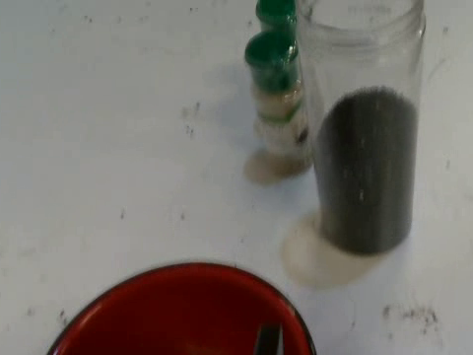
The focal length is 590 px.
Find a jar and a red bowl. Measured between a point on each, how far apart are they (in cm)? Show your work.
Jar: pixel (361, 46), depth ≈ 27.4 cm
Red bowl: pixel (172, 316), depth ≈ 37.5 cm
Gap in the image plane ≈ 17.4 cm
Depth gap = 37.5 − 27.4 = 10.1 cm
Total distance = √(gap in the image plane² + depth gap²) = √(17.4² + 10.1²) = 20.1 cm
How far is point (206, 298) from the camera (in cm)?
36.9
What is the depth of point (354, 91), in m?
0.292
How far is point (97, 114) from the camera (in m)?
0.535
